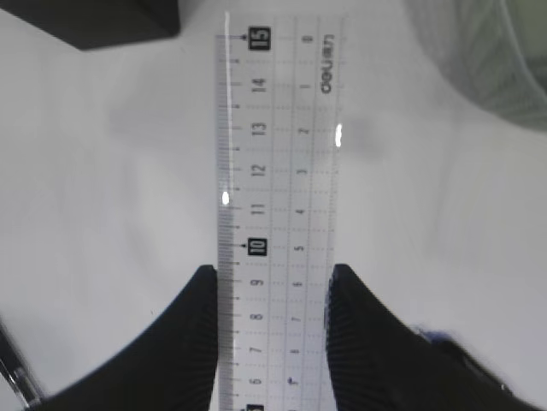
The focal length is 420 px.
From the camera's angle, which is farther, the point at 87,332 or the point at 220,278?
the point at 87,332

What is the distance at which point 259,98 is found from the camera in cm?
10.7

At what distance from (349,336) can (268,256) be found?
3.2 centimetres

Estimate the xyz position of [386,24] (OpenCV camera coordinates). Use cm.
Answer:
(6.6, -9.7, 24.9)

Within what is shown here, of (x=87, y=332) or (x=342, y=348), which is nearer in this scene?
(x=342, y=348)

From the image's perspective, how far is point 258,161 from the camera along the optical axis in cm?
10.9

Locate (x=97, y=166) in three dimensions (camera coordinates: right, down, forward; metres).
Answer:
(-0.121, -0.015, 0.287)

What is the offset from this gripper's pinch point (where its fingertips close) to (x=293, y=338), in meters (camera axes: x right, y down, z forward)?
(0.006, 0.017, -0.001)

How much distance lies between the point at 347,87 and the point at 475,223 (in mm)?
109

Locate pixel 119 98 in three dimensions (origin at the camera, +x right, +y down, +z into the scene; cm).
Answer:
(-10.5, -6.0, 28.3)

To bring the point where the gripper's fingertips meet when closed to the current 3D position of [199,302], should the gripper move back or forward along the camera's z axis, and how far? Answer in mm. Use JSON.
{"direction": "back", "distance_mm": 28}

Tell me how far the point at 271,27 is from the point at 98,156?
0.219 meters

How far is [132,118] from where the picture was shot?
11.09 inches

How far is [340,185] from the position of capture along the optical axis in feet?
0.842

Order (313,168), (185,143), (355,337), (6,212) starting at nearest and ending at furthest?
(355,337) → (313,168) → (185,143) → (6,212)

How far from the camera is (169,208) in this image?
278 millimetres

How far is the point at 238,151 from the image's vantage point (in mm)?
109

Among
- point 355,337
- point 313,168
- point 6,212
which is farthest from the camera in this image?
point 6,212

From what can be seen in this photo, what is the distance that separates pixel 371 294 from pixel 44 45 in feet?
0.963

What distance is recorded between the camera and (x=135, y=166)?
0.282m

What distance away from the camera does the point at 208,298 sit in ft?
0.315

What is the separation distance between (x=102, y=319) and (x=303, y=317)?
21.8 cm

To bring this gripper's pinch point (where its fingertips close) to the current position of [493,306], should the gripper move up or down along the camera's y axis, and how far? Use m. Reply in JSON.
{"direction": "down", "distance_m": 0.041}

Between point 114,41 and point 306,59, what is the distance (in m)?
0.201

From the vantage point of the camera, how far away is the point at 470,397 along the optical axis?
2.40 inches

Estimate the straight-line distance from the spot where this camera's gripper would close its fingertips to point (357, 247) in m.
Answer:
0.144
